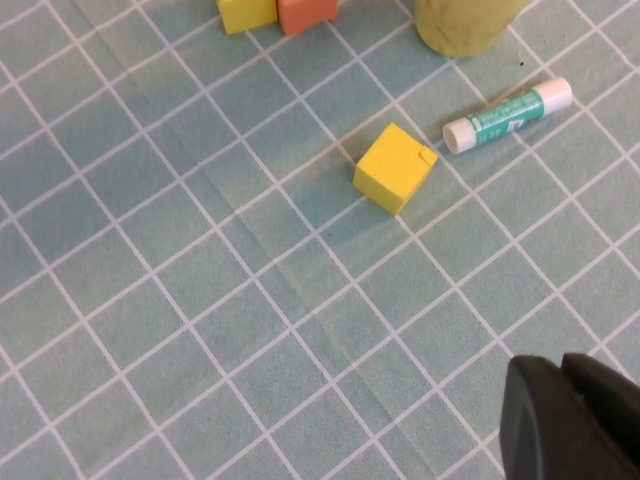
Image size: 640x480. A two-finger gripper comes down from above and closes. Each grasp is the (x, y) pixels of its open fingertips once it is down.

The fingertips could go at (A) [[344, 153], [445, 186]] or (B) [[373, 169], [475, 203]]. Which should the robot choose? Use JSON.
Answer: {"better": "A", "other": "finger_hits_object"}

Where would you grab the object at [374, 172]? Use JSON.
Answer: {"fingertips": [[354, 150], [428, 204]]}

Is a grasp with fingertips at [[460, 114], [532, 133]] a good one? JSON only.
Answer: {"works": false, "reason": "slips"}

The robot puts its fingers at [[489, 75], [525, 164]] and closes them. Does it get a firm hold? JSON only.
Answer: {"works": false, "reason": "blocked"}

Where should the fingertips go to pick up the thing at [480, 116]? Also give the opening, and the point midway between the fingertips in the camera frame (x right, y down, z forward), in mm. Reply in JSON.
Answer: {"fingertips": [[490, 94], [520, 147]], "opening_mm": 41, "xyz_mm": [118, -82, 392]}

